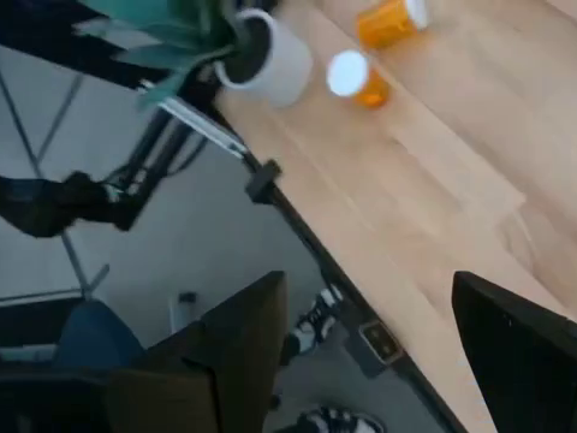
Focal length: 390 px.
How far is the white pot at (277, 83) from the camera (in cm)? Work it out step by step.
Real size: about 8.4 cm
Edges: (252, 93), (282, 25)
Apparent size = sqrt((282 - 252)^2 + (93 - 25)^2) = 74 px
Distance from the camera = focal length * real size / apparent size = 390 * 8.4 / 74 = 44.3 cm
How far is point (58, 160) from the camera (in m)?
2.48
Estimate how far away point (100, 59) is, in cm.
43.8
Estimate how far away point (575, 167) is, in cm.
34.2
